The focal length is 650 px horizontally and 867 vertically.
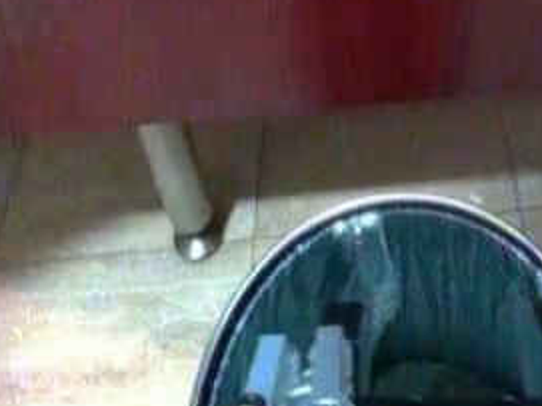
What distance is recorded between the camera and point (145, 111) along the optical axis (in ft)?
1.923

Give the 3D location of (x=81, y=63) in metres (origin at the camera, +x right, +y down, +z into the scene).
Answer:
(-0.148, -0.086, 0.557)

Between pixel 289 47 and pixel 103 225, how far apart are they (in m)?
0.378

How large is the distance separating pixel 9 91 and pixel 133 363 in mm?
249

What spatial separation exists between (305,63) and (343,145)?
286 millimetres

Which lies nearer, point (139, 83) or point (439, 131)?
point (139, 83)

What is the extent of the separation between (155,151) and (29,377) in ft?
0.716

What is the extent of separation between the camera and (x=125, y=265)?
2.590 ft

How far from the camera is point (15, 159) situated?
0.916 m

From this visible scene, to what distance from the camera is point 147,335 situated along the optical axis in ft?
2.423

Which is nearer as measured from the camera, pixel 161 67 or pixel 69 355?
pixel 161 67

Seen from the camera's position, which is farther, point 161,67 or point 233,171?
point 233,171

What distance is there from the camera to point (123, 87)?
0.570 metres

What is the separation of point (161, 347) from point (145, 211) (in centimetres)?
14.8

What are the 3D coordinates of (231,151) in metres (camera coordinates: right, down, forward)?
(-0.047, -0.050, 0.843)

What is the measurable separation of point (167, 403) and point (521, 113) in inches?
19.04

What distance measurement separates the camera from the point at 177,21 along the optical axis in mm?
521

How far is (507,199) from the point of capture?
72.9 centimetres

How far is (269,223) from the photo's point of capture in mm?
783

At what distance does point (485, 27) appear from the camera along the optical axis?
1.629ft

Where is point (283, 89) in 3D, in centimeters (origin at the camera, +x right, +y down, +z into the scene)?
(1.1, -7.3, 55.8)
